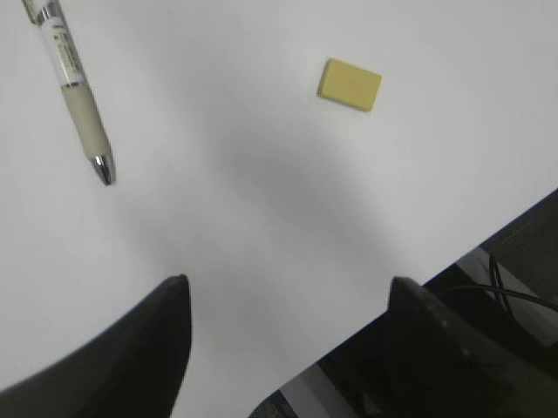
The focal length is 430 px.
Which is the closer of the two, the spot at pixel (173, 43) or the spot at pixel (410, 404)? The spot at pixel (410, 404)
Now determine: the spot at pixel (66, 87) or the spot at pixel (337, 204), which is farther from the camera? The spot at pixel (337, 204)
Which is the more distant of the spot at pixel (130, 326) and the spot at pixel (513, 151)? The spot at pixel (513, 151)
